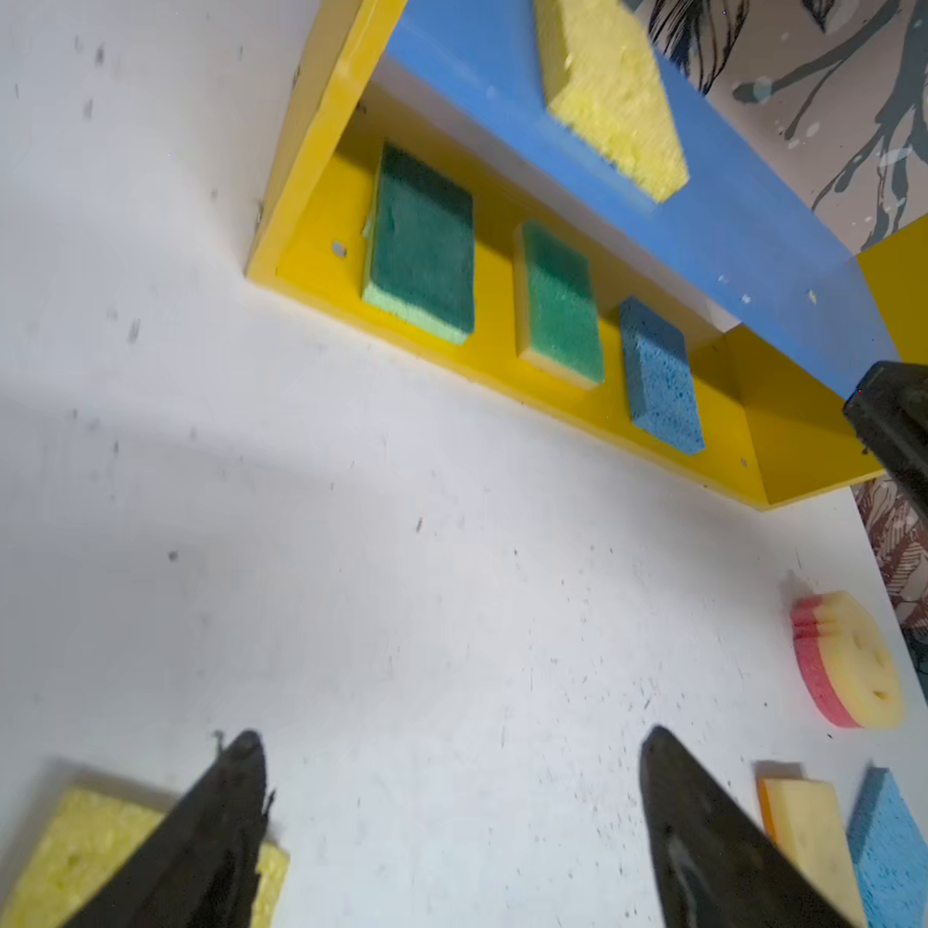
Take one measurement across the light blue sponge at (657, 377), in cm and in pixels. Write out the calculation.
Physical size: about 12.5 cm
Endpoints: (644, 304), (671, 446)
Size in pixels = sqrt((671 - 644)^2 + (446 - 304)^2) = 145 px
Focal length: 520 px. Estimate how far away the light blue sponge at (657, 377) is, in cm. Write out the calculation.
Depth = focal length * physical size / size in pixels = 520 * 12.5 / 145 = 44.8 cm
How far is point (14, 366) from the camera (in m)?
0.201
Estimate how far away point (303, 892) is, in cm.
19.4
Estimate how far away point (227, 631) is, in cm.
21.0
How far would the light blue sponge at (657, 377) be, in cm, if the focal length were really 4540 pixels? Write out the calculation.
Depth = focal length * physical size / size in pixels = 4540 * 12.5 / 145 = 391.4 cm
